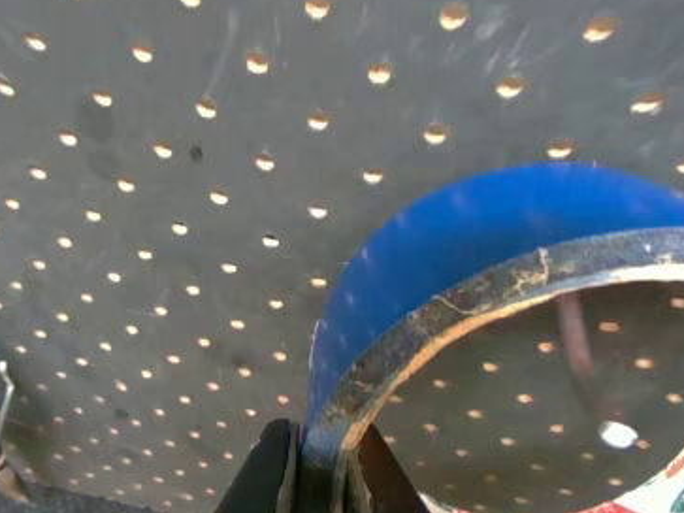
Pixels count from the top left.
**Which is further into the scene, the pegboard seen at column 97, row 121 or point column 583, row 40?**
the pegboard seen at column 97, row 121

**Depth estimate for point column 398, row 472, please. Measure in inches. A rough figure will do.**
3 inches

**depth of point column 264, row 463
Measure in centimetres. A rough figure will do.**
8 centimetres

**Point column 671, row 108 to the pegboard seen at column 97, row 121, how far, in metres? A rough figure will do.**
0.13 metres

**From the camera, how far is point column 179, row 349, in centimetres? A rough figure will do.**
21 centimetres

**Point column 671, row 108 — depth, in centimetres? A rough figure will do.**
13 centimetres

